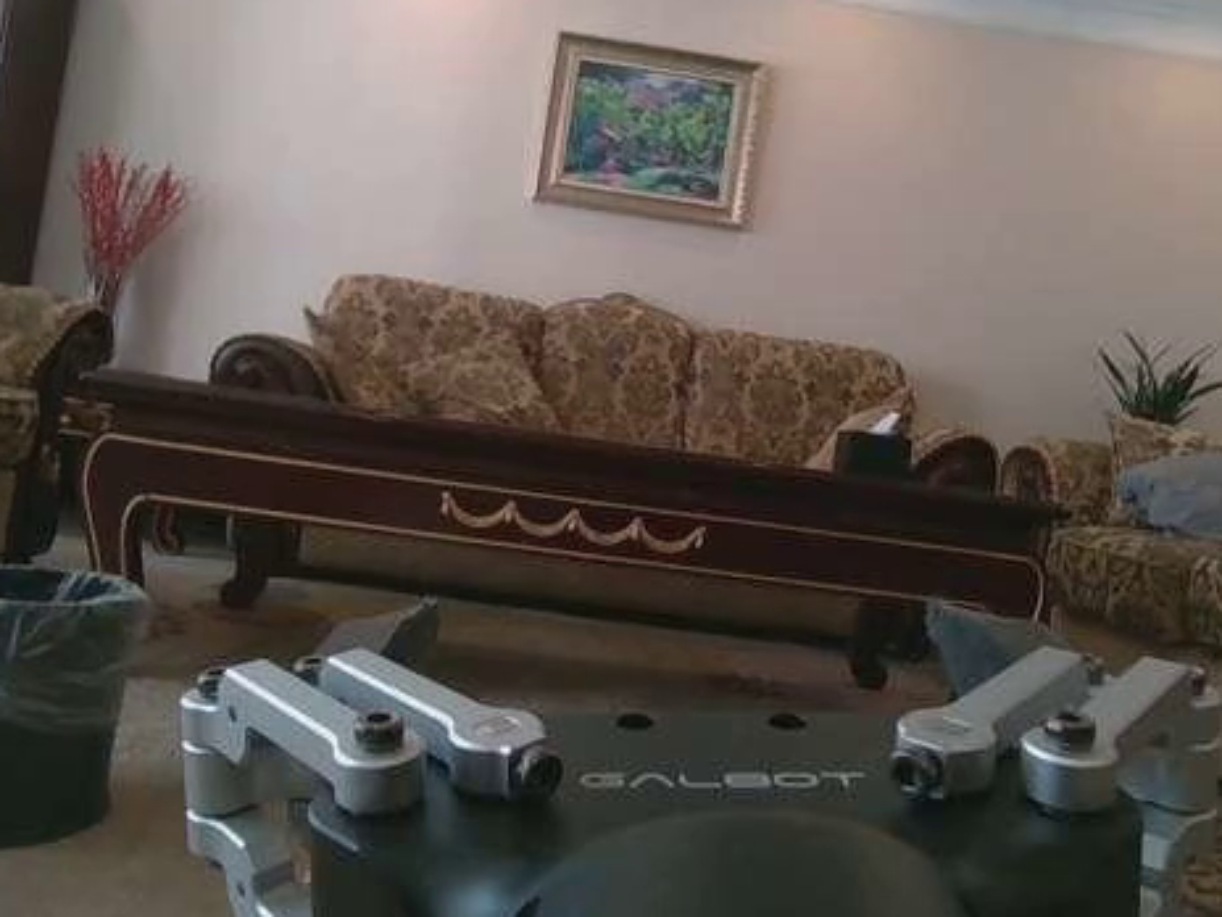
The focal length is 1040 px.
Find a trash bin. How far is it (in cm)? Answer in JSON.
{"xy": [9, 696], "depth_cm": 107.8}
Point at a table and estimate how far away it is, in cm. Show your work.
Location: (567, 488)
Opposite edges: (85, 467), (1044, 606)
Apparent size = sqrt((1044 - 85)**2 + (606 - 467)**2) = 969 px
Actual size ~ 168.0 cm
Distance = focal length * actual size / apparent size = 1040 * 168.0 / 969 = 180.3 cm
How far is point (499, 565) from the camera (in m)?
2.829
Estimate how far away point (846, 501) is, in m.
1.791
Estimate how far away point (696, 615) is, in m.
2.946
